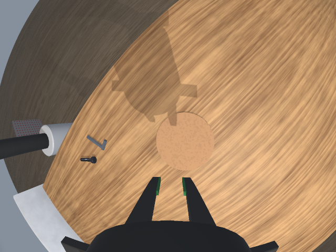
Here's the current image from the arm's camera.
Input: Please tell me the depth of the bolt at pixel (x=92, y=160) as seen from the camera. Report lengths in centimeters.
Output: 29.2 cm
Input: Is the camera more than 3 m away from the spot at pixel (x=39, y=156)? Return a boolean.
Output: false
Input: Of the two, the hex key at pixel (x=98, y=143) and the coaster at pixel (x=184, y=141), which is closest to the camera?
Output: the coaster
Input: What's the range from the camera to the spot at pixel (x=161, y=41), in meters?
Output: 0.253 m
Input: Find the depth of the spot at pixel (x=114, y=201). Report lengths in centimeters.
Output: 30.5 cm
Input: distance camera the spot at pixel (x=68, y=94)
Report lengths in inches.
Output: 58.2 in
